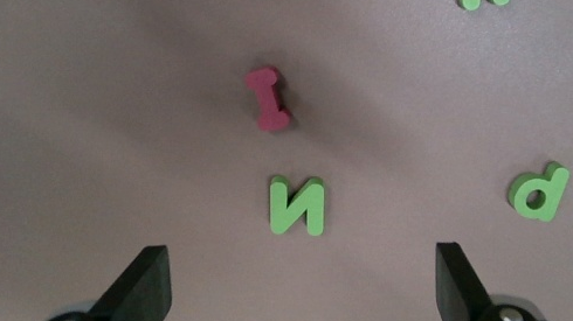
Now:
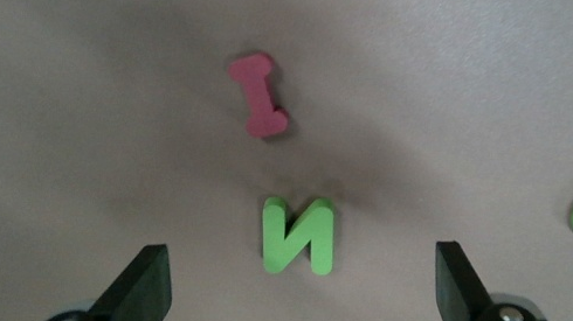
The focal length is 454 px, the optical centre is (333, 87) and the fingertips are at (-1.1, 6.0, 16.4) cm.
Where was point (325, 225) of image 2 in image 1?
[317, 198]
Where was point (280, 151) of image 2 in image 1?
[283, 141]
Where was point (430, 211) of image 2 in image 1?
[400, 189]
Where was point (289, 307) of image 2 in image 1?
[290, 260]
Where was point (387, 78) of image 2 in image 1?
[367, 87]
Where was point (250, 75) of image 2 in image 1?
[261, 84]
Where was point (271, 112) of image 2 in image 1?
[277, 112]
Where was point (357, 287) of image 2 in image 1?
[343, 245]
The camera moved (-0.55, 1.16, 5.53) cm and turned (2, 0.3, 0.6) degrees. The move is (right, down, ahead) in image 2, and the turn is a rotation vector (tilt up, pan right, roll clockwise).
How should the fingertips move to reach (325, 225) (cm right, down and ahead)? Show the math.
Match in image 1: (317, 198)
Lens distortion: small
With the camera's turn undone = (317, 198) rotated by (-2, -0.3, -0.6) degrees = (316, 215)
Shift in y = 215 - 225 = -10 px
Pixels from centre = 215 - 87 = 128 px
Depth = (focal length × move down - pixels from centre × move ahead) / shift = (454 × 1.16 - 128 × 5.53) / (-10) = (526.64 - 707.84) / (-10) = -181.2 / (-10) = 18.1 cm
Right of the camera = (x - centre x) × depth / focal length = (325 - 333) × 18.1 / 454 = -0.3 cm
Down from the camera = (y - centre y) × depth / focal length = (225 - 87) × 18.1 / 454 = 5.5 cm
Offset = (right, down, depth) - fingertips = (-0.3, 5.5, 18.1) - (-1.1, 6.0, 16.4) = (0.8, -0.5, 1.7) cm
Would closing now pinch that exact spot? no
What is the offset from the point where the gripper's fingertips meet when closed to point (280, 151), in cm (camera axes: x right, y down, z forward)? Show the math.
Match in image 1: (283, 141)
Lens distortion: small
With the camera's turn undone = (283, 141) rotated by (-2, -0.3, -0.6) degrees = (281, 158)
Shift in y = 158 - 151 = 7 px, too small to triangulate
Depth by eye ≈ 18.9 cm
Right of the camera = (x - centre x) × depth / focal length = (280 - 333) × 18.9 / 454 = -2.2 cm
Down from the camera = (y - centre y) × depth / focal length = (151 - 87) × 18.9 / 454 = 2.7 cm
Offset = (right, down, depth) - fingertips = (-2.2, 2.7, 18.9) - (-1.1, 6.0, 16.4) = (-1.1, -3.3, 2.5) cm
Would closing now pinch that exact spot? no
